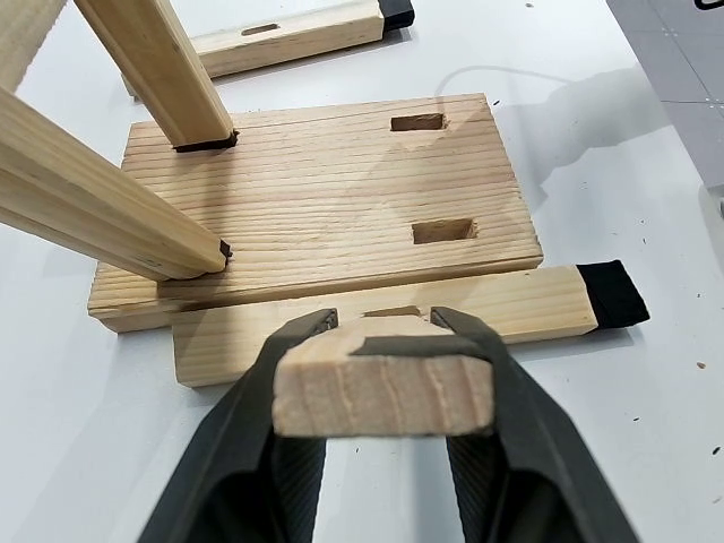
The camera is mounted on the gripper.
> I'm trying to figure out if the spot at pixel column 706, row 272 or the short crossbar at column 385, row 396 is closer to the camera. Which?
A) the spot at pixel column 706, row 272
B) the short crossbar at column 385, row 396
B
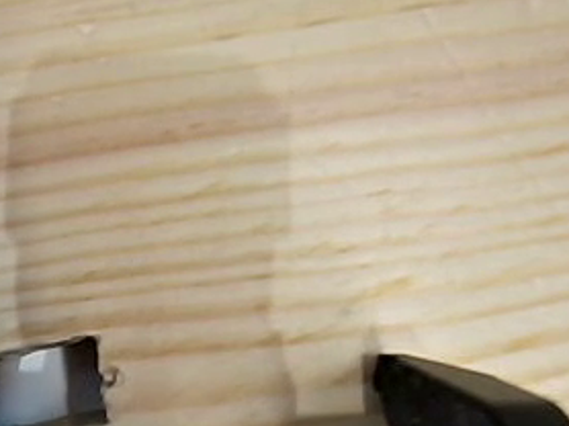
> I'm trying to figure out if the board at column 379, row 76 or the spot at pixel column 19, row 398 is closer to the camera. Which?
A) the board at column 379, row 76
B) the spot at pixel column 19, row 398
B
